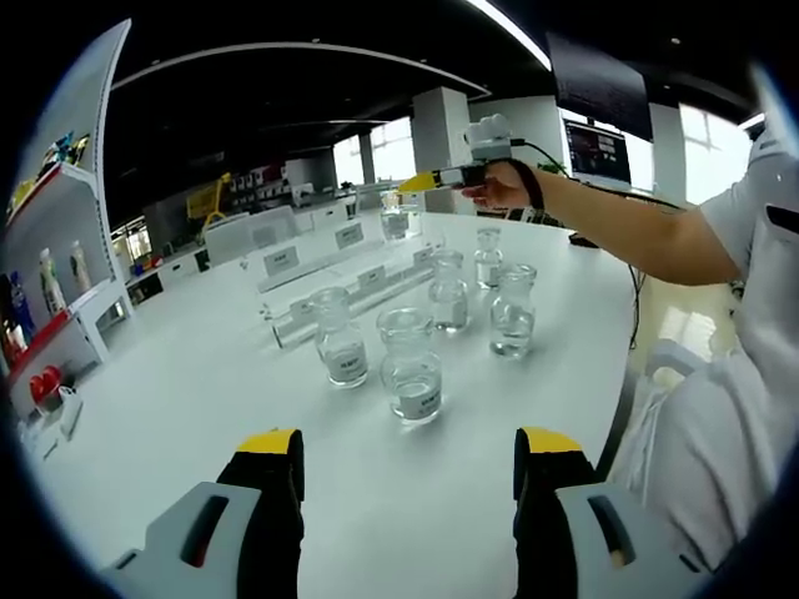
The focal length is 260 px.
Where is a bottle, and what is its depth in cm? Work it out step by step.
Location: (340, 342)
Edges: (315, 345), (358, 331)
Span in the image = sqrt((358 - 315)**2 + (345 - 331)**2) = 45 px
Physical span ~ 4.2 cm
Distance = focal length * physical span / span in the image = 260 * 4.2 / 45 = 24.3 cm
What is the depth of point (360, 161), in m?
5.297
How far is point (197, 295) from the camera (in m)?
0.587
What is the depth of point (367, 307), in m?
0.395
